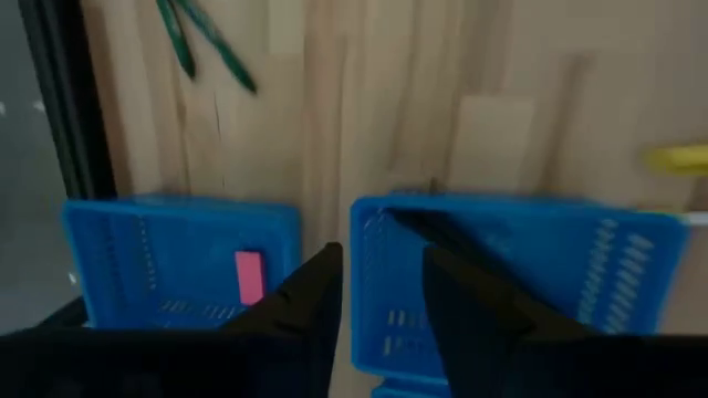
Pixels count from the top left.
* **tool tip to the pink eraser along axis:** 13.8cm
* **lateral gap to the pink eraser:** Left: 9.0cm
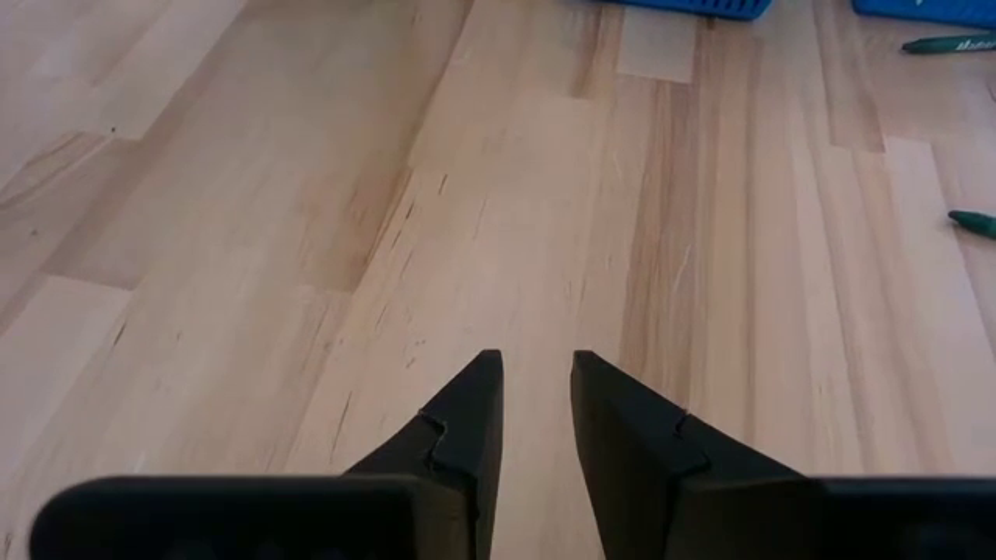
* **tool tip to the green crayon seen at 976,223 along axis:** 12.4cm
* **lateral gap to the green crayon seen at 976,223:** Right: 20.6cm
